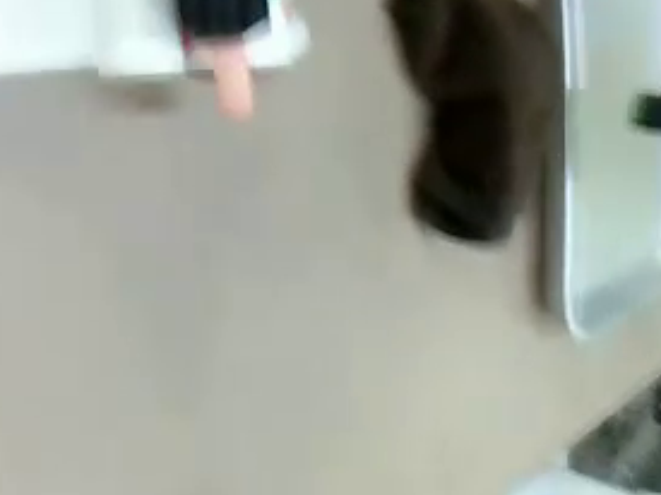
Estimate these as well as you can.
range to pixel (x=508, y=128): 48.8 centimetres
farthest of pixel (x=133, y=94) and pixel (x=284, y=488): Pixel (x=284, y=488)
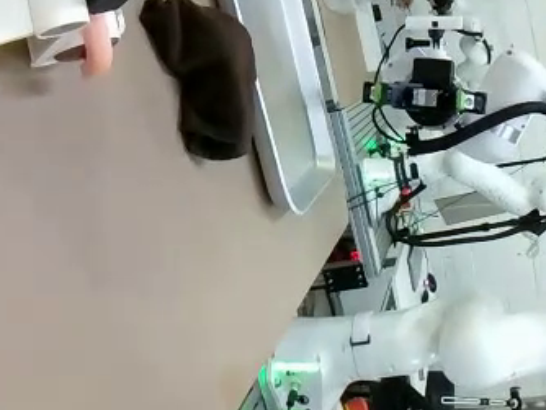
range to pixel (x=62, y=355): 33.4 centimetres
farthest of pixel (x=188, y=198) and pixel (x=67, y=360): Pixel (x=188, y=198)
